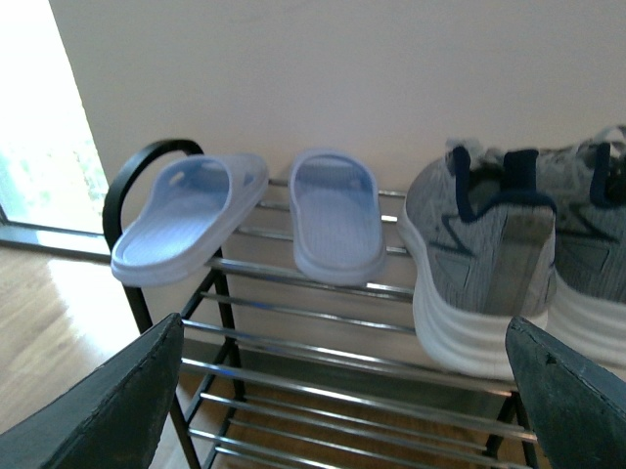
side offset from the jaws to the sneakers at (489,265): right 9.2 cm
the sneakers at (489,265) forward separation from fingertips along the tool axis: 10.9 cm
